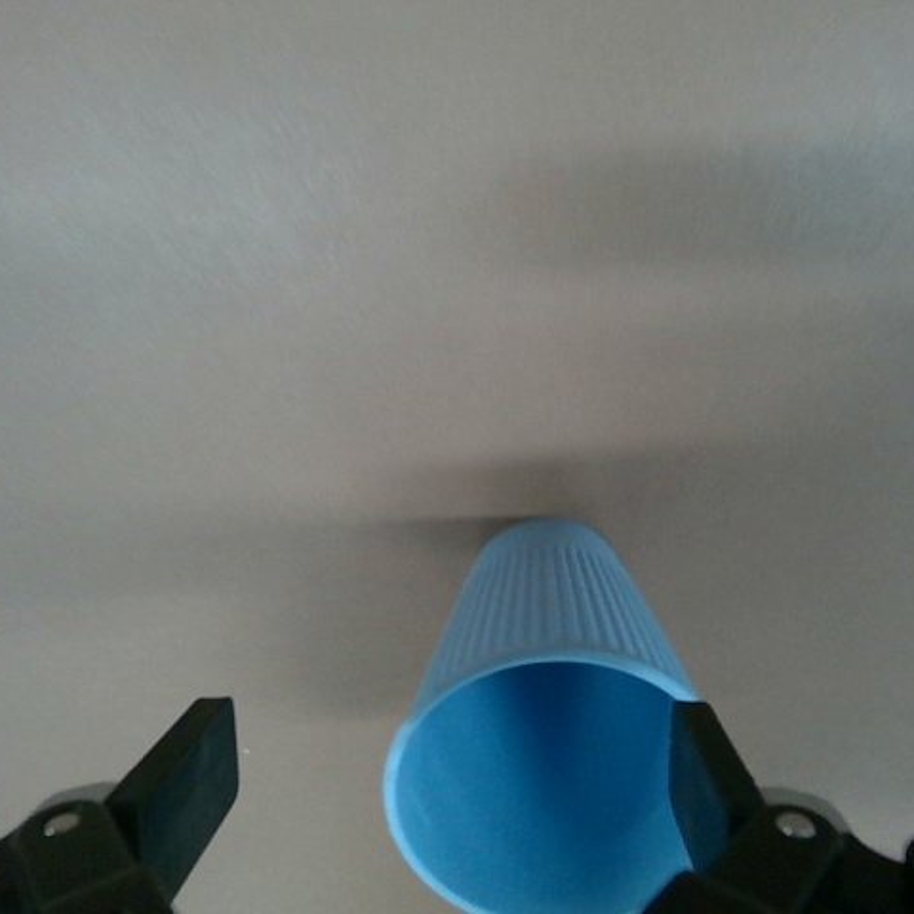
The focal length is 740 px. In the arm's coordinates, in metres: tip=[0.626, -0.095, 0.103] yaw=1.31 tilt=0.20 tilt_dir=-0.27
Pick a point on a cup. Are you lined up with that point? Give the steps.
Cup: at (524, 775)
Going straight down, the gripper lands at: (469, 559)
Gap right in the image: about 0.017 m
Gap up in the image: about -0.046 m
Image right, in the arm's axes = (cos(yaw), sin(yaw)) = (cos(1.31), sin(1.31)) = (0.258, 0.966)
Image up, in the arm's axes = (-sin(yaw), cos(yaw)) = (-0.966, 0.258)
Move = gap right * image right + gap up * image up = 0.017 * (0.258, 0.966) + (-0.046) * (-0.966, 0.258) = (0.049, 0.005) m
New position = tip + move = (0.626, -0.095) + (0.049, 0.005) = (0.675, -0.090) m
Distance to move = sqrt(0.049^2 + 0.005^2) = 0.049 m
Lined up (within 0.02 m)? 0.049 >= 0.02, so no
